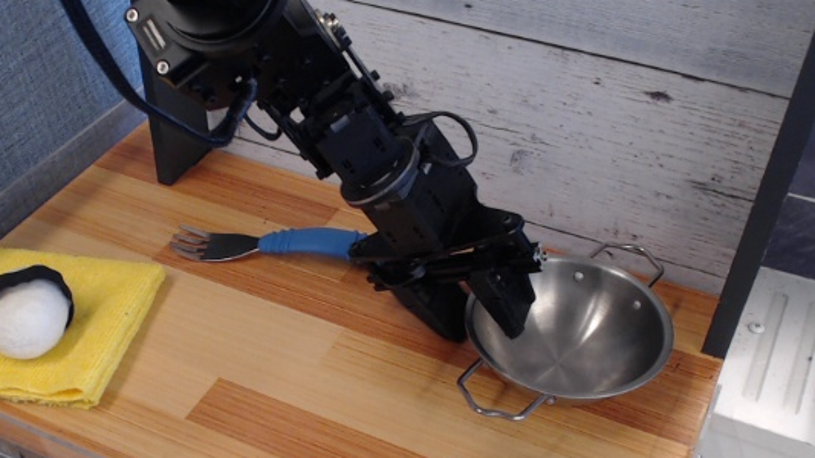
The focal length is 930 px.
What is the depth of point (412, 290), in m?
0.463
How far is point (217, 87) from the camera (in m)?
0.333
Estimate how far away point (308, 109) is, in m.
0.411
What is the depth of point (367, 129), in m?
0.392
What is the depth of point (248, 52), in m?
0.323
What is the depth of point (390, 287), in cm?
46.4
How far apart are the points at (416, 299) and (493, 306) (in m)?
0.042
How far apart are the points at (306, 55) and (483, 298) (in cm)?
14.9
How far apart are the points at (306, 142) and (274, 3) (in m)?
0.112
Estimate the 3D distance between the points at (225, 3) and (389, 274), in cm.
19.8
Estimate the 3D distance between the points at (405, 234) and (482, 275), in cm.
4.0
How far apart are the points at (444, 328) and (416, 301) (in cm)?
2.7
